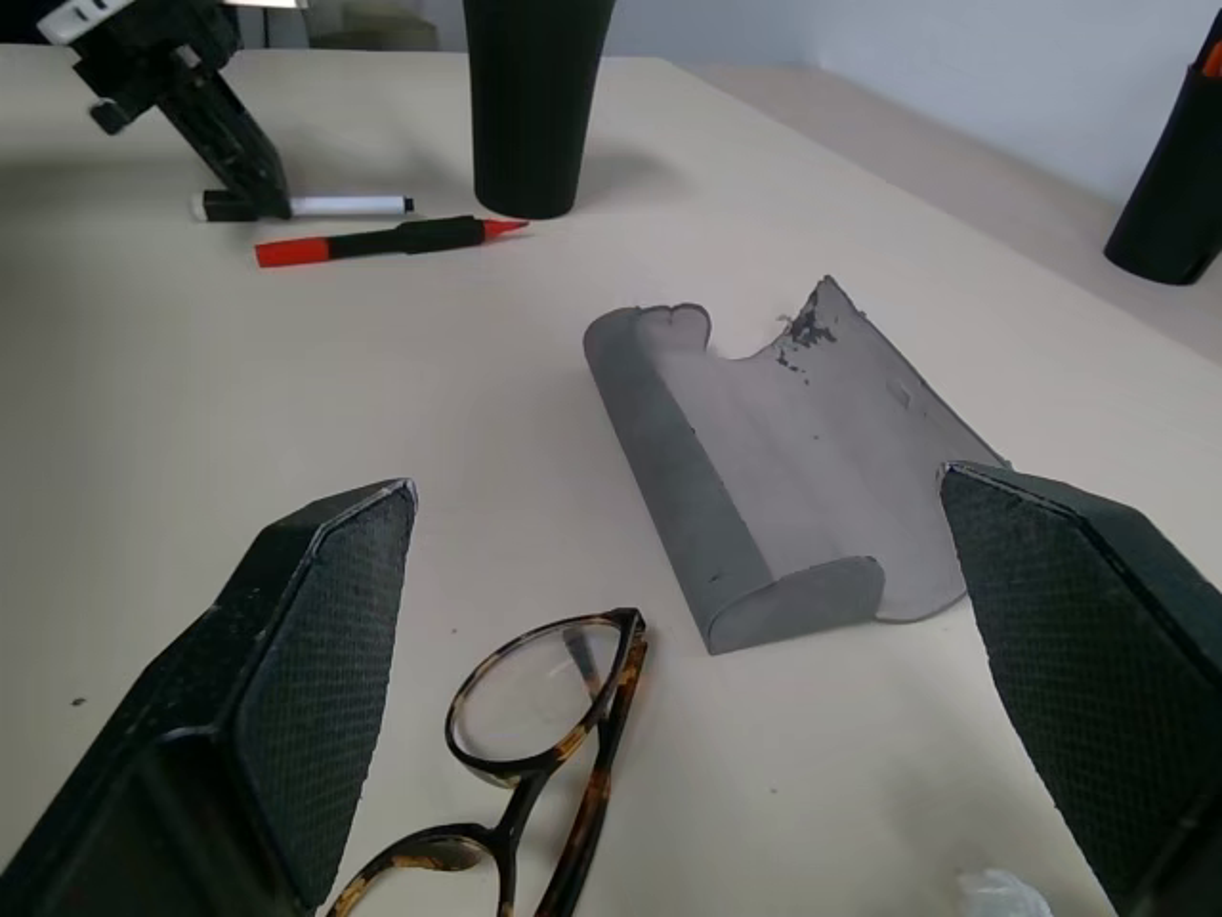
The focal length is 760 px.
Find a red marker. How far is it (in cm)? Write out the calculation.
Pixel: (422, 237)
Edges: (256, 254), (524, 226)
Span in pixels = √((524 − 256)² + (254 − 226)²) = 269 px
True span ≈ 13.9 cm
Distance from the camera = focal length × true span ÷ span in pixels = 760 × 13.9 ÷ 269 = 39.3 cm
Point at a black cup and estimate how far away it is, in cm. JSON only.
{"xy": [537, 48], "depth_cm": 36.9}
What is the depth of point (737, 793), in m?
0.19
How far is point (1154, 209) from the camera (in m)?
0.48
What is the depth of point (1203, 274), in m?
0.52
